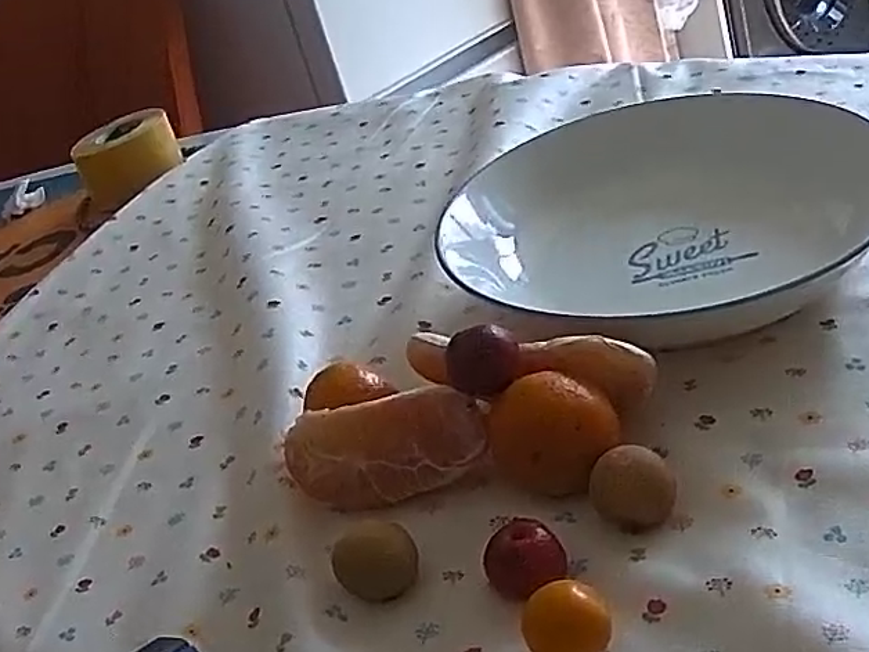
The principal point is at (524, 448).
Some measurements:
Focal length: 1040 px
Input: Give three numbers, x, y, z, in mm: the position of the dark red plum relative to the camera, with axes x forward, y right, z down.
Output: (345, -16, -15)
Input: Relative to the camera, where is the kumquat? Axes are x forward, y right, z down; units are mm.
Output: (285, 10, 62)
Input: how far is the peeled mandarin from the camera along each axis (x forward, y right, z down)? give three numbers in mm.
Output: (355, -50, 16)
